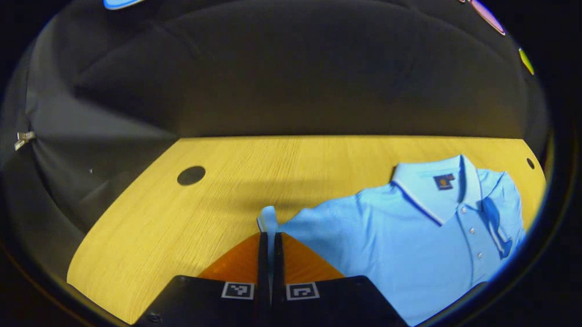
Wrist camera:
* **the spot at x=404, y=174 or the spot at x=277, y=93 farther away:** The spot at x=277, y=93.
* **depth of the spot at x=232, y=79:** 23 cm.
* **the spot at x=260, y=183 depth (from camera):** 24 cm.
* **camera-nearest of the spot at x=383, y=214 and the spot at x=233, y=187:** The spot at x=383, y=214.
